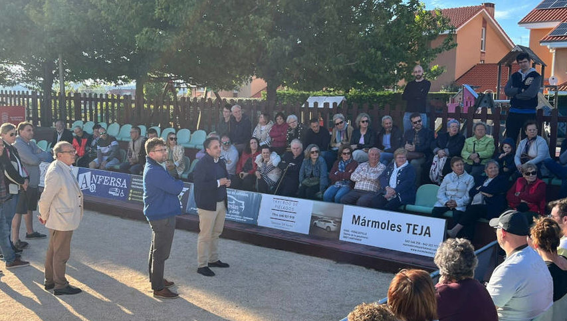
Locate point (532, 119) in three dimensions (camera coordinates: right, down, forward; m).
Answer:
(4.49, -0.73, 10.15)

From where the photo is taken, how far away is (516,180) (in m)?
9.29

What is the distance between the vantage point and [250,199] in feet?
34.7

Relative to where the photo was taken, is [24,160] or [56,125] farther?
[56,125]

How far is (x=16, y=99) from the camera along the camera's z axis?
21.4 metres

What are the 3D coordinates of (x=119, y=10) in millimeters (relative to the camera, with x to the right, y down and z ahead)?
(-4813, -4421, 16568)

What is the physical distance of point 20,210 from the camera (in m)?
9.17

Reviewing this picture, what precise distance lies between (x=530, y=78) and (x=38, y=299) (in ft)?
29.0

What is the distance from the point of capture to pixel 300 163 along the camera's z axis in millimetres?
11214

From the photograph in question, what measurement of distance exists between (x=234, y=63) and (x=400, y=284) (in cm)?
1534

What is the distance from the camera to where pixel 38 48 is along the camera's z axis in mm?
18911

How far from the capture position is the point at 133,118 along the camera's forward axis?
58.0ft

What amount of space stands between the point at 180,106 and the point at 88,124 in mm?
3146

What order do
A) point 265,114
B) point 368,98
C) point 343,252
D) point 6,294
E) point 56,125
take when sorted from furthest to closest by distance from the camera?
1. point 368,98
2. point 56,125
3. point 265,114
4. point 343,252
5. point 6,294

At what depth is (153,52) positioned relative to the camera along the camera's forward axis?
1906cm

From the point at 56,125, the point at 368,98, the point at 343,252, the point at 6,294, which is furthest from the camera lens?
the point at 368,98

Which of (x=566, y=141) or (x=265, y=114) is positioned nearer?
(x=566, y=141)

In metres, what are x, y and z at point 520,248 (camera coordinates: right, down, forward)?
(1.88, 0.70, 4.46)

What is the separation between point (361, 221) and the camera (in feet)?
30.0

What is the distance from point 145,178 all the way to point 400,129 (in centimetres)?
635

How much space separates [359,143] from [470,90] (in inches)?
472

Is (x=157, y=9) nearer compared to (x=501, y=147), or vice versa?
(x=501, y=147)

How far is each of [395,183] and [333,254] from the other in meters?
1.78
